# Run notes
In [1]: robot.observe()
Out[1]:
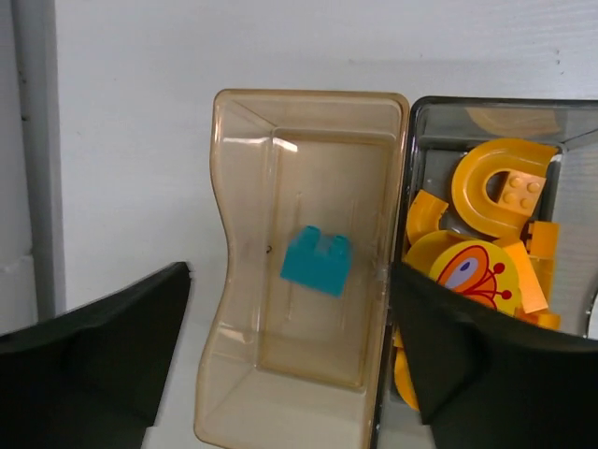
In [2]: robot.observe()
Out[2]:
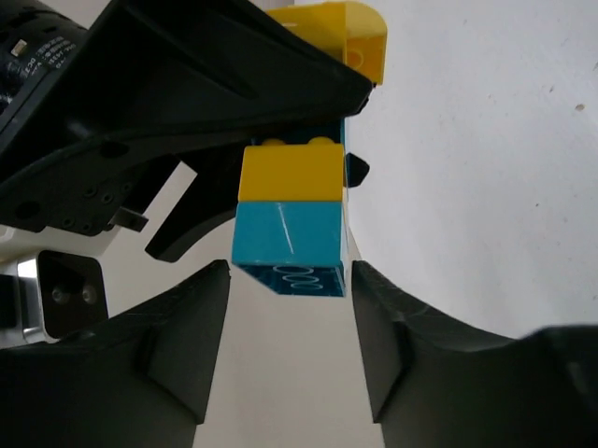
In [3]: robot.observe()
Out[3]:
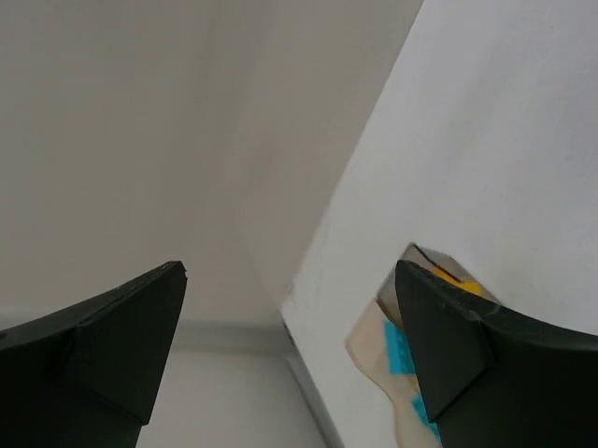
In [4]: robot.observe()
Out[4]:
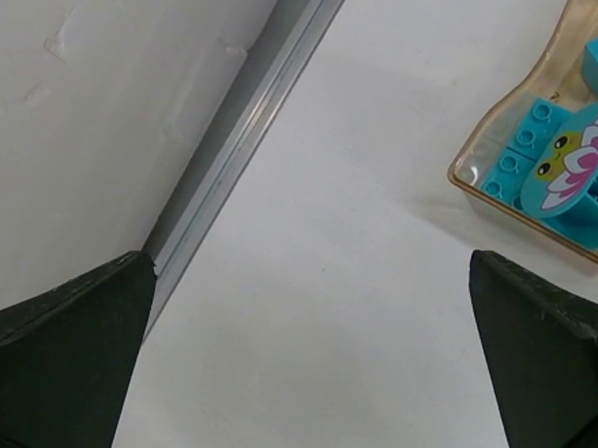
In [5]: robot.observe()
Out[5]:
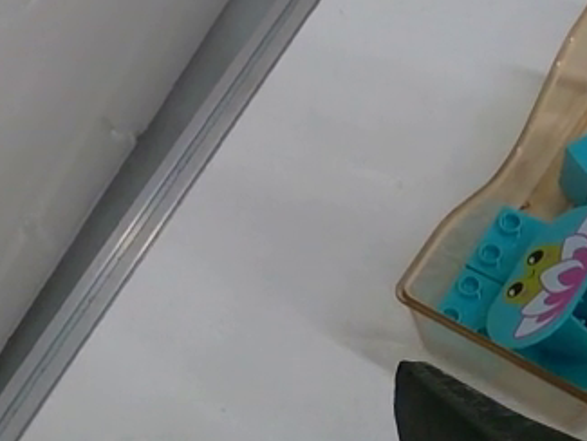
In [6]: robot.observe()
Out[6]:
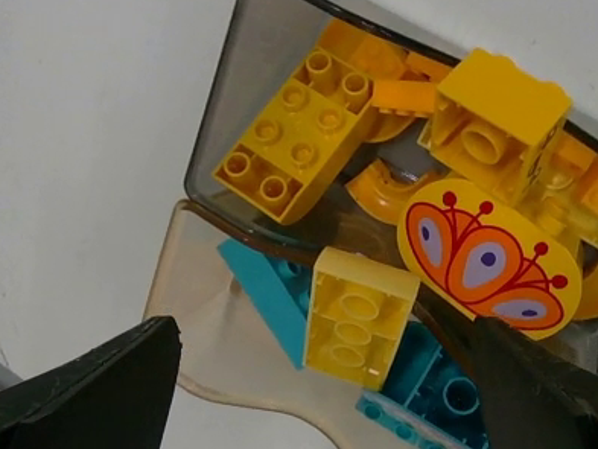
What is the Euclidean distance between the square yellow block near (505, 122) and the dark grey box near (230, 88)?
About 3.4 inches
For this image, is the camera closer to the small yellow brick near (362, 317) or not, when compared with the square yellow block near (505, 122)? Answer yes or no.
No
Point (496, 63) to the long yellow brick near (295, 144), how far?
About 2.9 inches
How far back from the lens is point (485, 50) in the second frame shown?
About 11.5 inches
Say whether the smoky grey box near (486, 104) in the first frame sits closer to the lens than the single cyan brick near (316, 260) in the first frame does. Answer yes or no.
Yes
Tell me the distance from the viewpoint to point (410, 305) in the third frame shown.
About 5.0 inches
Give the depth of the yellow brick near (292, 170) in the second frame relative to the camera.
About 4.3 inches
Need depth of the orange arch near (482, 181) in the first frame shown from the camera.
About 7.0 inches
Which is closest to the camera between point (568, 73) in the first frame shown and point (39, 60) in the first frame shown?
Point (568, 73) in the first frame shown
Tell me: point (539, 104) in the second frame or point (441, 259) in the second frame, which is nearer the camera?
Point (539, 104) in the second frame
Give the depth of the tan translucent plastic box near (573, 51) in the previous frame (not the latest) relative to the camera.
About 11.9 inches
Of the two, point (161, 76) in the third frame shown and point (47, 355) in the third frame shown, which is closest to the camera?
Point (47, 355) in the third frame shown
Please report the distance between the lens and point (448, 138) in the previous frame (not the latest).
About 14.3 inches
